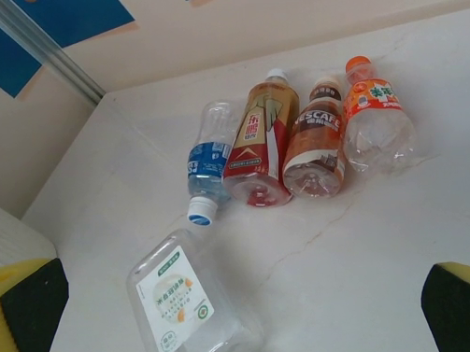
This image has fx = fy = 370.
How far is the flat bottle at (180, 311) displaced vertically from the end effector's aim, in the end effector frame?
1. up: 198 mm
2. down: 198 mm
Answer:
2. down: 198 mm
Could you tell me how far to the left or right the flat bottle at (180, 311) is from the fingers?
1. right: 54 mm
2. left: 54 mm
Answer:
2. left: 54 mm
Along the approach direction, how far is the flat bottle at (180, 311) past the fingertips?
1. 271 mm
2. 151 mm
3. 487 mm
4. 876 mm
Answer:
2. 151 mm
